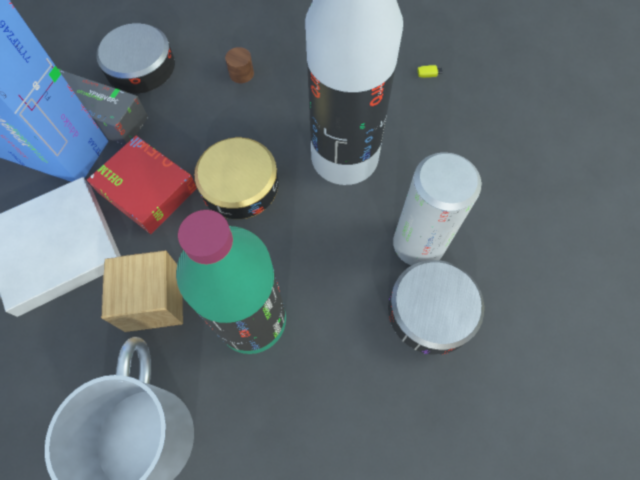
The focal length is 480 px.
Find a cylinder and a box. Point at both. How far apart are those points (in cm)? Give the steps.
Cylinder: pixel (239, 65), depth ≈ 56.3 cm
Box: pixel (143, 184), depth ≈ 50.1 cm
Gap in the image plane ≈ 17.1 cm
Depth gap = 56.3 - 50.1 = 6.2 cm
Distance = √(gap in the image plane² + depth gap²) = √(17.1² + 6.2²) = 18.2 cm
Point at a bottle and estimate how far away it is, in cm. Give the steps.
Pixel: (230, 282)
Edges: (197, 311), (265, 248)
Size in pixels = √((265 - 197)² + (311 - 248)²) = 93 px
Physical size ≈ 6.3 cm
Distance = focal length · physical size / size in pixels = 480 · 6.3 / 93 = 32.5 cm
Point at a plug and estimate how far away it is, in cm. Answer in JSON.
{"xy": [429, 71], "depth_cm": 58.3}
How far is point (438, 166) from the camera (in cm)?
38.3
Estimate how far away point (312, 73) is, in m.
0.40
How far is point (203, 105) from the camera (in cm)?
57.6
